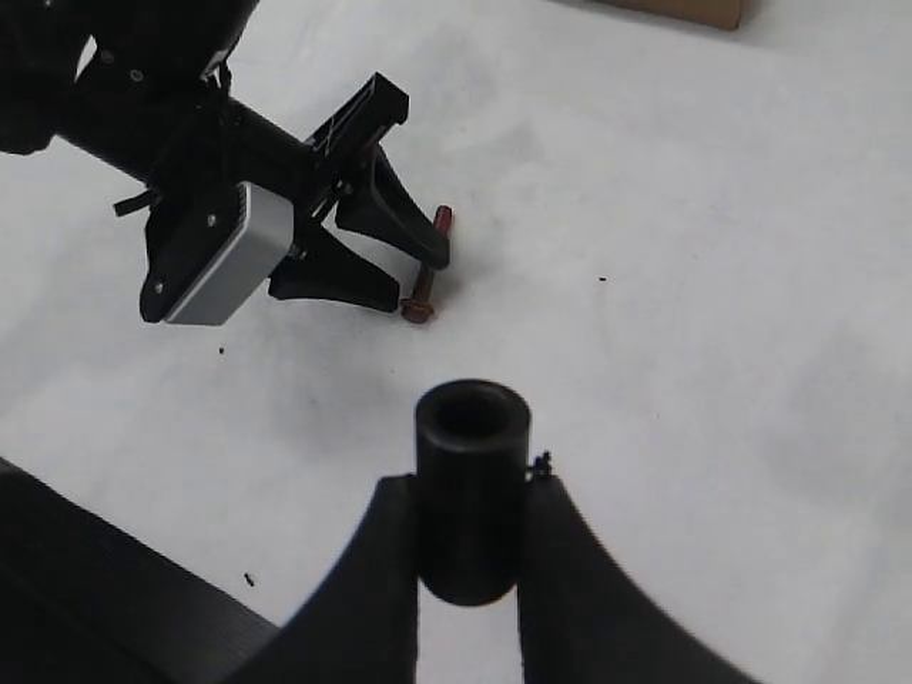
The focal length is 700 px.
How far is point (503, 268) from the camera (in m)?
0.42
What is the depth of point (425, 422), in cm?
10.2
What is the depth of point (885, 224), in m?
0.38
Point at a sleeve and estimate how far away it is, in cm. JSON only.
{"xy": [473, 456], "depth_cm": 9.7}
